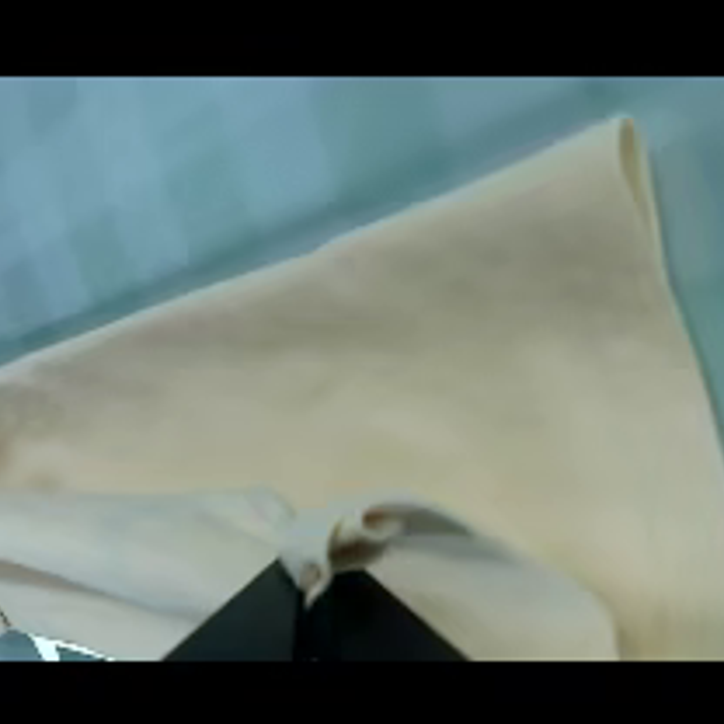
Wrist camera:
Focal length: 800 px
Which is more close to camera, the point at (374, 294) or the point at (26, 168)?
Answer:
the point at (374, 294)
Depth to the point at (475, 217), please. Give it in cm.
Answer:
20.6 centimetres
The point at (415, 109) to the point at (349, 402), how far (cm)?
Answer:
8.8 centimetres
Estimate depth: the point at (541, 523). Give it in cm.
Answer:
21.4 centimetres
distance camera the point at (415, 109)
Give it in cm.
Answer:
20.9 centimetres
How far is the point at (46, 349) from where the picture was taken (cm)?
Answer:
34.8 centimetres
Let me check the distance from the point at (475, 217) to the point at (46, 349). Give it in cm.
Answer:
22.3 centimetres
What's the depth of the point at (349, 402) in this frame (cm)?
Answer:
24.8 centimetres
